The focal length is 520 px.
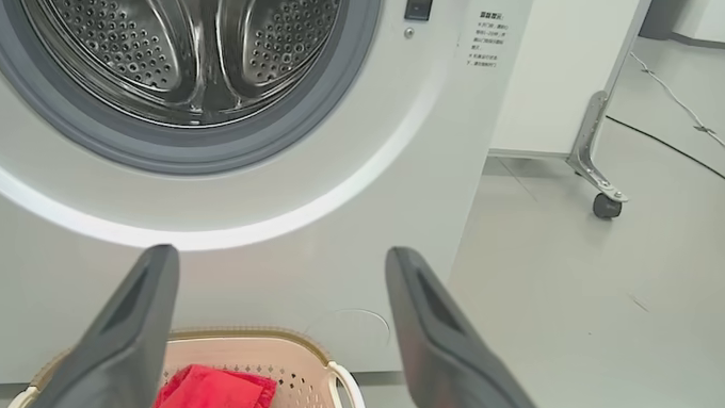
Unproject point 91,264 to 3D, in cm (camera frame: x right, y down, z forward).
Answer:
(-27.3, 6.2, 49.3)

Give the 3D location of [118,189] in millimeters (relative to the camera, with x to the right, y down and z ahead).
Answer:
(-241, -14, 490)

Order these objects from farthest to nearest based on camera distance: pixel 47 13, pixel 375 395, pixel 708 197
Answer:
pixel 708 197 > pixel 375 395 > pixel 47 13

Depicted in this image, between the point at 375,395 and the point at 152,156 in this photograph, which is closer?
the point at 152,156

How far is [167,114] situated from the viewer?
48.4 centimetres

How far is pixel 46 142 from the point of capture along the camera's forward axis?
0.45m

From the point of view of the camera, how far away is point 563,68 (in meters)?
1.26

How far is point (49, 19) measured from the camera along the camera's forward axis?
0.44 meters

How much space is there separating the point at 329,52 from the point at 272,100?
0.07m

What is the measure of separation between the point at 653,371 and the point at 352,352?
479 millimetres

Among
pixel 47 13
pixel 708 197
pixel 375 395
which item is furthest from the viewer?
pixel 708 197

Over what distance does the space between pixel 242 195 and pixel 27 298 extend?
0.24m

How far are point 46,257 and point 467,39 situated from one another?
0.45m

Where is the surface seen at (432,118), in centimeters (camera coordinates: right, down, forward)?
(6.5, -8.0, 50.8)

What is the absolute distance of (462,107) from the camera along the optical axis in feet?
1.66

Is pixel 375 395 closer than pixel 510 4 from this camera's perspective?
No

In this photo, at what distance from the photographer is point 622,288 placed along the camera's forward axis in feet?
3.28

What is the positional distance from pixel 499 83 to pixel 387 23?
0.12 meters

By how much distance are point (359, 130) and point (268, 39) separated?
0.12 metres

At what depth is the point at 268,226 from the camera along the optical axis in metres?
0.54

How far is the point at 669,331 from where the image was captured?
91.5 cm

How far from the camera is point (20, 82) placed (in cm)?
40.8
